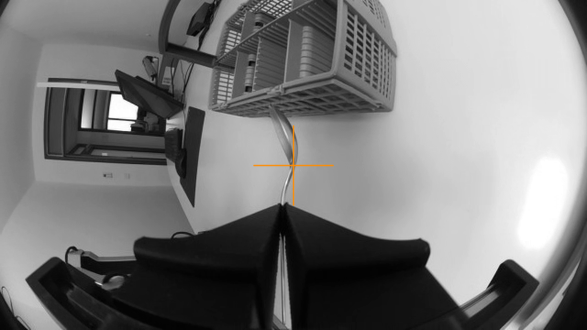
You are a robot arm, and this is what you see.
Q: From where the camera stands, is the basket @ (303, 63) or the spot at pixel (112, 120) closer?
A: the basket @ (303, 63)
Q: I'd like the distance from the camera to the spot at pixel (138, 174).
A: 235.8 cm
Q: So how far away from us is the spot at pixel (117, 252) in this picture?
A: 141.5 cm
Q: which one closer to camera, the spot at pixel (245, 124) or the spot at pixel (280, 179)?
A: the spot at pixel (280, 179)
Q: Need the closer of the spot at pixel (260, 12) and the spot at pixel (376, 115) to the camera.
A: the spot at pixel (376, 115)
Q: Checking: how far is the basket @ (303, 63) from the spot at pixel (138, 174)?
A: 300.0 cm
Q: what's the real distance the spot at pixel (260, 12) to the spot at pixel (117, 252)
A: 234.4 cm
